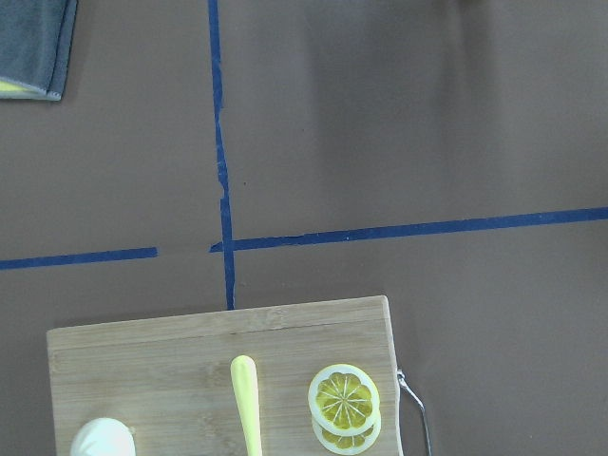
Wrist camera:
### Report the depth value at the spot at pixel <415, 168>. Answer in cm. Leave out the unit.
38.9

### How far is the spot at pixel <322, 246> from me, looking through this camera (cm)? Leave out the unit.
40.1

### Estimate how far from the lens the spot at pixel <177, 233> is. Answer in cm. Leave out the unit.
42.7

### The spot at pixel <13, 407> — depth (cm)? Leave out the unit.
45.1

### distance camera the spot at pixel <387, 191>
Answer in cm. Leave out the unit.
39.3

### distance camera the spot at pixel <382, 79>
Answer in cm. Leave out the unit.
39.8

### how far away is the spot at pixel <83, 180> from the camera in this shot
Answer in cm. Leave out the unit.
44.8

